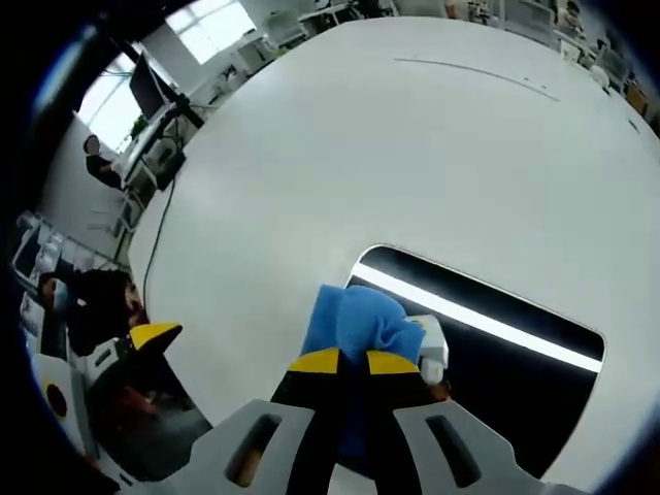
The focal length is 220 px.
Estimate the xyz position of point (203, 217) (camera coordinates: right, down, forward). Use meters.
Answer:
(-0.183, -0.045, 0.248)

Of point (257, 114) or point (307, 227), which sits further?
point (257, 114)

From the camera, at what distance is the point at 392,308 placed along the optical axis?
0.12 m

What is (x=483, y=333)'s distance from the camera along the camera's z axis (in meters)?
0.11

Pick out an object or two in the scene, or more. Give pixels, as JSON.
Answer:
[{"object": "dark rectangular mirror", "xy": [495, 361]}]

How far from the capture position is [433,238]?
0.481 ft

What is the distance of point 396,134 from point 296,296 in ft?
0.59

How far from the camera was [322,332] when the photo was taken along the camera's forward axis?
11.9cm

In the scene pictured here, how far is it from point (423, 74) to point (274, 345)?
15.18 inches

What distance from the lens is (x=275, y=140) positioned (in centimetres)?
25.3

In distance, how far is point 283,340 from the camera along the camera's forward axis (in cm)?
15.5

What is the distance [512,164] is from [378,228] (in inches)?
5.73

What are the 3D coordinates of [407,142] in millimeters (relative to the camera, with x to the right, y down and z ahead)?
(65, -104, 185)

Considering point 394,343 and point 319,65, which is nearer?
point 394,343

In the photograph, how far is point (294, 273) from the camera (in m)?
0.17

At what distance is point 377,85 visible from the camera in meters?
0.24

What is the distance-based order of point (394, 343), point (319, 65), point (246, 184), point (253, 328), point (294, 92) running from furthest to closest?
point (319, 65)
point (294, 92)
point (246, 184)
point (253, 328)
point (394, 343)

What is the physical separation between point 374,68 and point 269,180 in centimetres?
26.8
